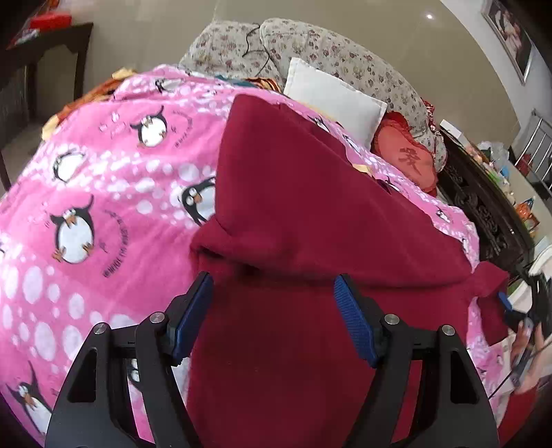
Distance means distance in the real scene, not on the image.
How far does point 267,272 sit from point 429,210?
0.439m

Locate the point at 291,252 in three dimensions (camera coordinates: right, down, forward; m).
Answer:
(0.013, 0.020, 0.153)

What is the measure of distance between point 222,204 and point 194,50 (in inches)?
32.40

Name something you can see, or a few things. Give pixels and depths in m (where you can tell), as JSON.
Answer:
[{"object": "red heart cushion", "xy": [406, 158], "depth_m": 0.712}, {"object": "pink penguin blanket", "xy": [104, 179], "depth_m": 0.141}, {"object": "dark table", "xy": [41, 41]}, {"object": "floral quilt roll", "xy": [327, 52], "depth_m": 0.600}, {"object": "dark red garment", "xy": [310, 214], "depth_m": 0.168}, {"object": "white pillow", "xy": [334, 92], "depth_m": 0.614}]

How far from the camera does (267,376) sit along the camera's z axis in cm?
10.9

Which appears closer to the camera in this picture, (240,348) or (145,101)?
(240,348)

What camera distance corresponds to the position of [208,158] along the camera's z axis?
0.176 m

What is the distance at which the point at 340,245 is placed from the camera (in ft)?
0.557

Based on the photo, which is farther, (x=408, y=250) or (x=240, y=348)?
(x=408, y=250)

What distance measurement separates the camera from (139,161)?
16.1 centimetres

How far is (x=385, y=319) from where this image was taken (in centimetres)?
7.1

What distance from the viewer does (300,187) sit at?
6.72 inches

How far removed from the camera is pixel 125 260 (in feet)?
0.374

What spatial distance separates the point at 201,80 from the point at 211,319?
0.427 meters

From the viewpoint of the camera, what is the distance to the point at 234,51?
1.887 ft

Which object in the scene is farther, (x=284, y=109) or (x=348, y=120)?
(x=348, y=120)

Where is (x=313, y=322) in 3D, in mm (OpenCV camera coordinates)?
(30, 71, 143)

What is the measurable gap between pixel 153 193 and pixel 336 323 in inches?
7.12
